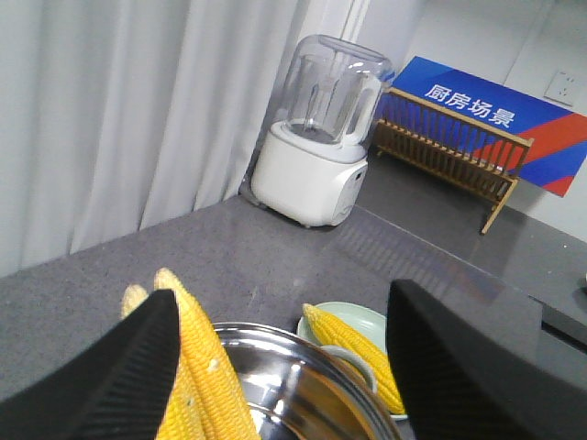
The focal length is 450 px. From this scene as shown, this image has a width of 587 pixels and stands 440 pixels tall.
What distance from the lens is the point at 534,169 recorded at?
124.4 cm

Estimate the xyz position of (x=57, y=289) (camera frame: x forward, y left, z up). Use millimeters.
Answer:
(606, 297, -116)

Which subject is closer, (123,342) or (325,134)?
(123,342)

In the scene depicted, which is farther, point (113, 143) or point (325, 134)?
point (325, 134)

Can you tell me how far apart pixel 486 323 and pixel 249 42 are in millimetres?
649

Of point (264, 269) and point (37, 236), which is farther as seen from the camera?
point (264, 269)

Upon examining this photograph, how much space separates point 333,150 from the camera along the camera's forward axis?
888 mm

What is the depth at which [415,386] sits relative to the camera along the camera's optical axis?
0.334 feet

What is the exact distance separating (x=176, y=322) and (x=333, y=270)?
729mm

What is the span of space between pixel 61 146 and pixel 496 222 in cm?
116.8

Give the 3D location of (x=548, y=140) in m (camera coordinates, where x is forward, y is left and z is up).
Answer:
(1.275, -0.742, 0.170)

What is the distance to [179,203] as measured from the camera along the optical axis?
0.82 meters

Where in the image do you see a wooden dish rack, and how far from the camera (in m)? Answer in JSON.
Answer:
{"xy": [449, 156], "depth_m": 1.317}

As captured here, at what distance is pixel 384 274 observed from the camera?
2.863 ft

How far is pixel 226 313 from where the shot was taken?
2.157ft

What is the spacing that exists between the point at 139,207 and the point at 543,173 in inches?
41.73

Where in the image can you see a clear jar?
(319, 92)

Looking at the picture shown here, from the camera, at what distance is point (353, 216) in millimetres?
1061

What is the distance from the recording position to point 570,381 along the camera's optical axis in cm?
85.0
